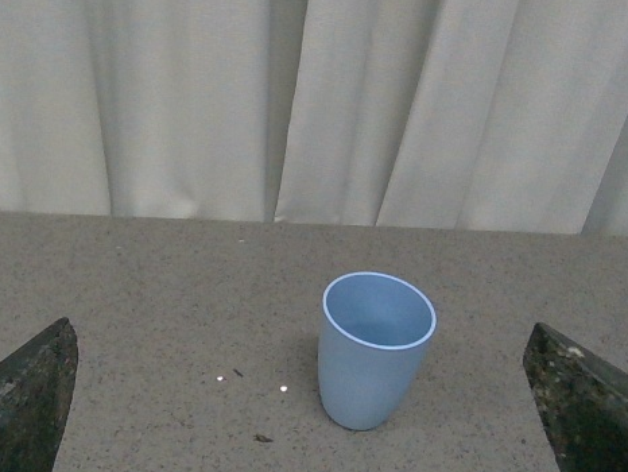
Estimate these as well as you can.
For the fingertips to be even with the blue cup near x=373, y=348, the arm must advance 18.6 centimeters.
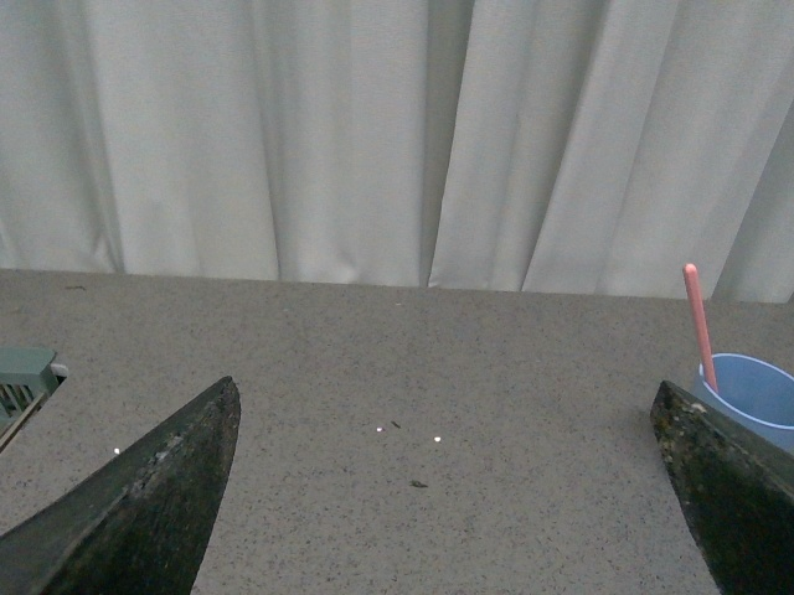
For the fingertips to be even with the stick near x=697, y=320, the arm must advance 23.2 centimeters.
